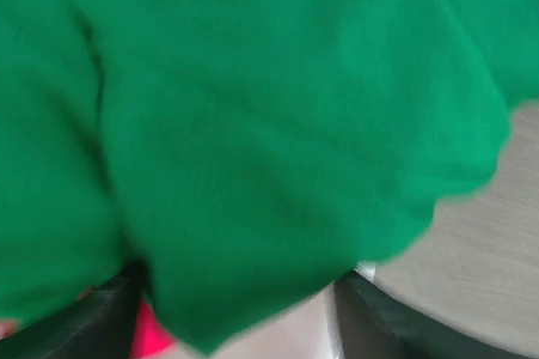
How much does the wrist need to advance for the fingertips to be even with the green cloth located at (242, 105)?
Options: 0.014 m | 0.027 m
0.027 m
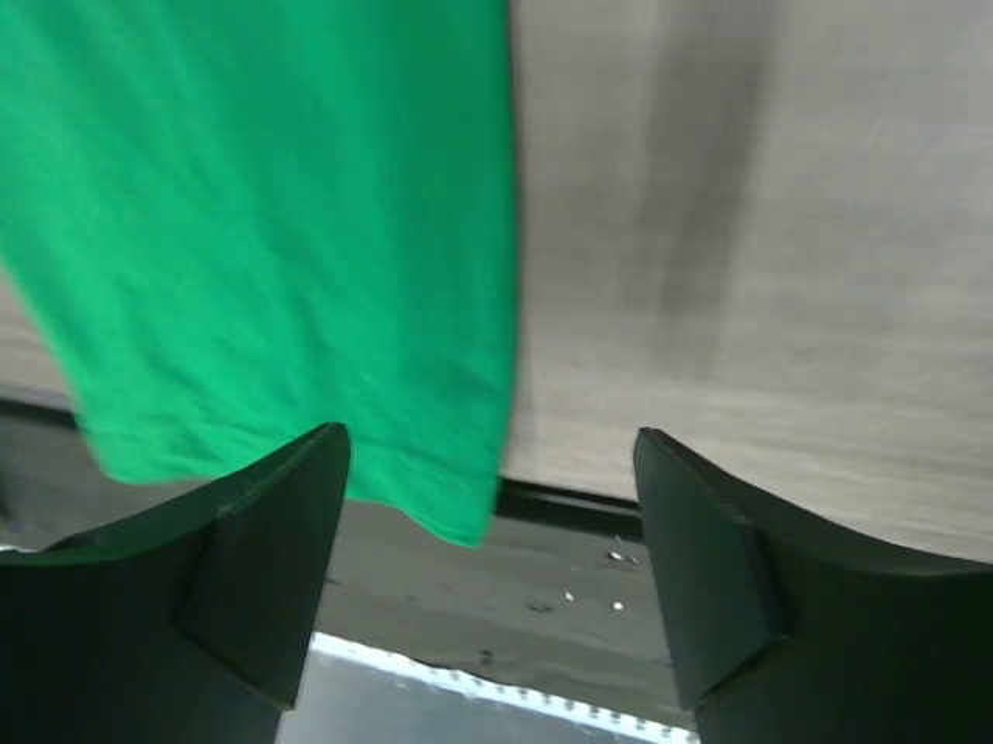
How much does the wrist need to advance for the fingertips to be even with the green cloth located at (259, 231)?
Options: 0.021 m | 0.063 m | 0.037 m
0.063 m
